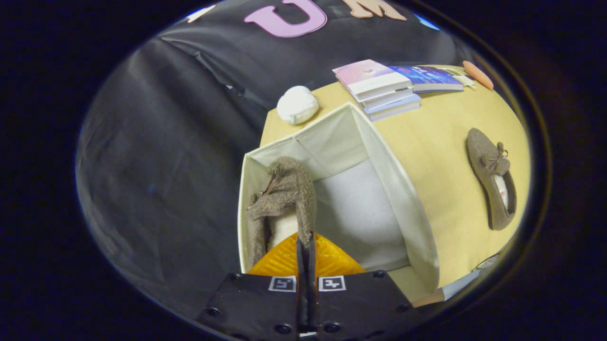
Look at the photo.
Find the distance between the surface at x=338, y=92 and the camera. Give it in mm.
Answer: About 487 mm.
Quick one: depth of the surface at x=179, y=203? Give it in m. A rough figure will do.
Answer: About 0.33 m.
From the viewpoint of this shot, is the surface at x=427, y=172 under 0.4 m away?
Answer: Yes.
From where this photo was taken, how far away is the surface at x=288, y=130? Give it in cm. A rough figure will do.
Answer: About 51 cm.
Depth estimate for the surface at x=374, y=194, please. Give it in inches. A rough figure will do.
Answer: About 10 in.
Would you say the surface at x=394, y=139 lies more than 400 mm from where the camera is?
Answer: No.
